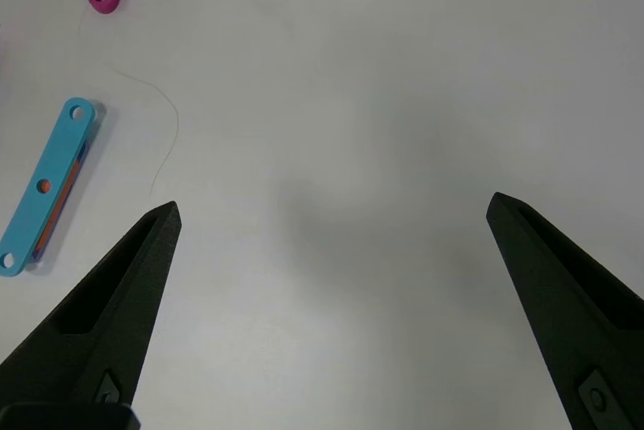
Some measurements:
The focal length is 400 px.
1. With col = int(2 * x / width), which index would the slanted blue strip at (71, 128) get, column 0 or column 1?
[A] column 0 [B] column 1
A
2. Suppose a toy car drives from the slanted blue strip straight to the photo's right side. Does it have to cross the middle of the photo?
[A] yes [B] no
A
